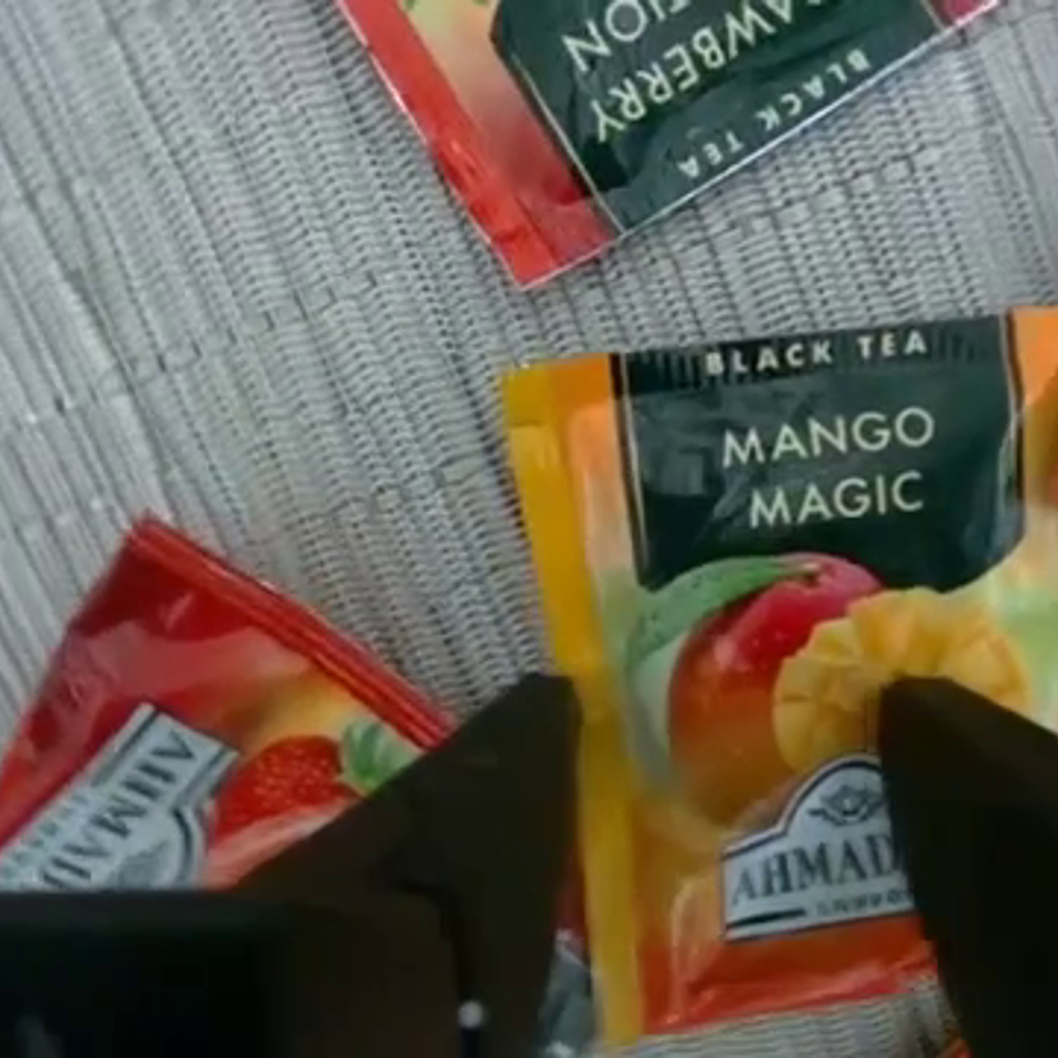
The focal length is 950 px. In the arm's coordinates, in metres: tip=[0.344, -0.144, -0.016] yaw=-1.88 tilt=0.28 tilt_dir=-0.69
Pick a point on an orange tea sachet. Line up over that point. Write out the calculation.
Orange tea sachet: pixel (803, 542)
Spot straight below the gripper: (728, 697)
Error right in the image ~ 0.005 m
Error up in the image ~ 0.020 m
Image right, in the arm's axes = (cos(yaw), sin(yaw)) = (cos(-1.88), sin(-1.88)) = (-0.304, -0.953)
Image up, in the arm's axes = (-sin(yaw), cos(yaw)) = (0.953, -0.304)
Move = error right * image right + error up * image up = 0.005 * (-0.304, -0.953) + 0.020 * (0.953, -0.304) = (0.018, -0.011) m
Goal = tip + move = (0.344, -0.144) + (0.018, -0.011) = (0.362, -0.155) m
Length of the move = sqrt(0.018**2 + (-0.011)**2) = 0.021 m
Lined up to begin with (within 0.02 m)? 0.021 >= 0.02, so no
